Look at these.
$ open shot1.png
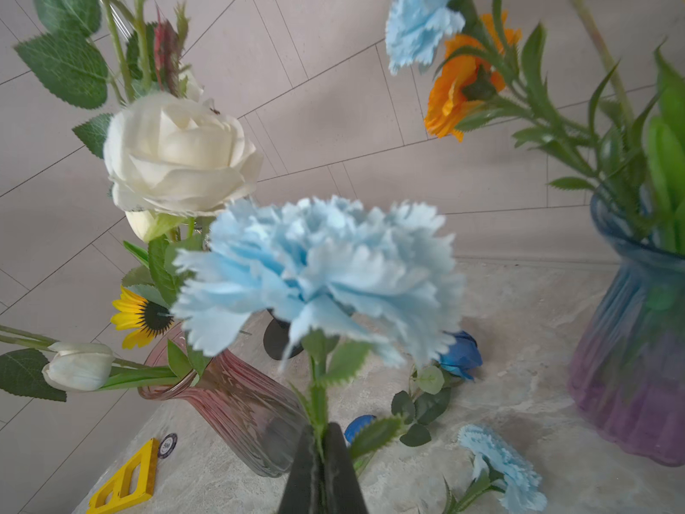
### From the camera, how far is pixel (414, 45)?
roughly 19.7 cm

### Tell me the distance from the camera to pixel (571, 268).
roughly 42.7 cm

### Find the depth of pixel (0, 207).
roughly 44.3 cm

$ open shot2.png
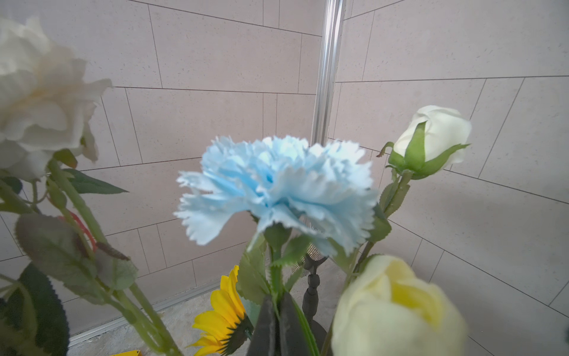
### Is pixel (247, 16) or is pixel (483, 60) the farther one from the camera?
pixel (247, 16)

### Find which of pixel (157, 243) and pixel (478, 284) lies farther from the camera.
pixel (157, 243)

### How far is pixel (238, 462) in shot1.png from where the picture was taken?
roughly 41.6 cm

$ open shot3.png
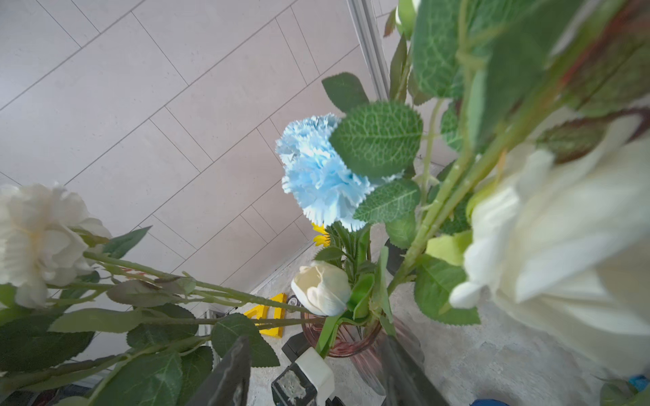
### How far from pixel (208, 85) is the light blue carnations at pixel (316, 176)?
roughly 45.8 cm

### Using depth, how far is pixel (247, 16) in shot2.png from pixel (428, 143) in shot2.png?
roughly 42.2 cm

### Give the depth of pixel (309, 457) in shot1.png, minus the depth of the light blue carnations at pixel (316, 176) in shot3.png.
-4.7 cm

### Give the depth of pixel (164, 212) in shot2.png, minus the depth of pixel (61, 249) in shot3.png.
32.1 cm

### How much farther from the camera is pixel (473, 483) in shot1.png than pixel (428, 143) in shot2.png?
10.0 cm

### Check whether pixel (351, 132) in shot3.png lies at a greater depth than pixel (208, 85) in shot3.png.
nope

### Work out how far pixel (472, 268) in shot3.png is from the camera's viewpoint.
roughly 6.9 cm

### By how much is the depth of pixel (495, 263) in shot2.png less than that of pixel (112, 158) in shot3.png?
14.1 cm

